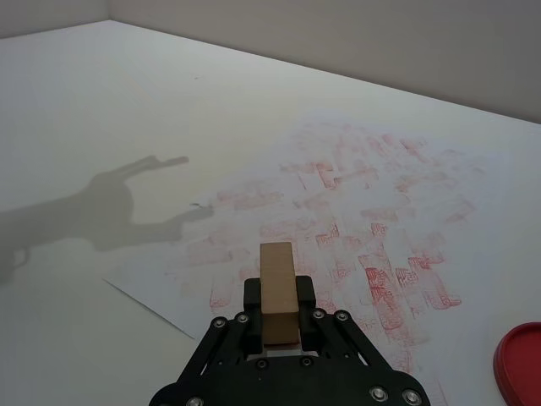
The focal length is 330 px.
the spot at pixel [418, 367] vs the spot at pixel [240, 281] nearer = The spot at pixel [418, 367]
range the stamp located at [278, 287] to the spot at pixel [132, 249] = 5 inches
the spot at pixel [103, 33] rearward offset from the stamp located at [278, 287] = 19 inches
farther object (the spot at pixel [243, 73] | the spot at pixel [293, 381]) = The spot at pixel [243, 73]
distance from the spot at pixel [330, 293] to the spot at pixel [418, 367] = 2 inches
